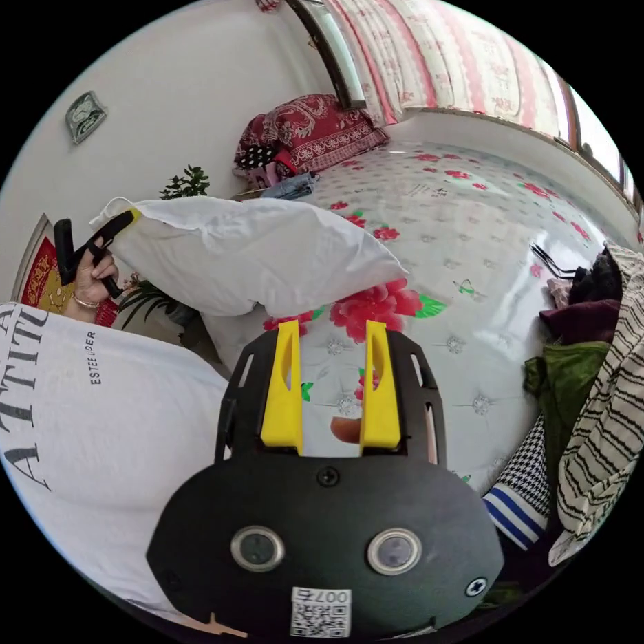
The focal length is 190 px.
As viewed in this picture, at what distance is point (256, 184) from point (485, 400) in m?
2.021

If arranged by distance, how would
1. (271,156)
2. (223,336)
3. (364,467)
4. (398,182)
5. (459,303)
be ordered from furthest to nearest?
(271,156)
(398,182)
(223,336)
(459,303)
(364,467)

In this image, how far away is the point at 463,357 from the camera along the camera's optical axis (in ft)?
1.163

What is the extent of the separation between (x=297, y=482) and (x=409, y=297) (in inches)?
20.08

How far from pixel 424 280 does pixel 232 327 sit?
631 mm

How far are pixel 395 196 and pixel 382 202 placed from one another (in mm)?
96

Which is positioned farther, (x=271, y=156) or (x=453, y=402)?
(x=271, y=156)

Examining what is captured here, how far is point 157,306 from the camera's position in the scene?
155.9cm

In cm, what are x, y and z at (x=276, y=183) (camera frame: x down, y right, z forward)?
(-116.2, -37.5, 135.2)

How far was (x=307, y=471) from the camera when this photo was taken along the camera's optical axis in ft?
0.144

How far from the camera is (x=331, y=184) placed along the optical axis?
3.700 feet

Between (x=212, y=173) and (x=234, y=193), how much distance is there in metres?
0.325

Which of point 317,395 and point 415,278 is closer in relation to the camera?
point 317,395

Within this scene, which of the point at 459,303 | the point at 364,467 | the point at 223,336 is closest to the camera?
the point at 364,467

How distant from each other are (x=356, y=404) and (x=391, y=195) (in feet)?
3.209

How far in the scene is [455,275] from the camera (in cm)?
47.5

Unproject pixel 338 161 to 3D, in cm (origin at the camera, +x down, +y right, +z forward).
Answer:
(-149.2, 15.8, 143.1)

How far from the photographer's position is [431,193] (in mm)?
763

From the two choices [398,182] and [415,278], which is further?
[398,182]

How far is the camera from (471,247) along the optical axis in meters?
0.512

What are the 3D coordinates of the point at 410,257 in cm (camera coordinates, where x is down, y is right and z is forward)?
(-20.6, 28.2, 56.0)

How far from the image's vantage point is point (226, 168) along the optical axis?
1436 millimetres

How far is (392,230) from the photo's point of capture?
2.182 ft
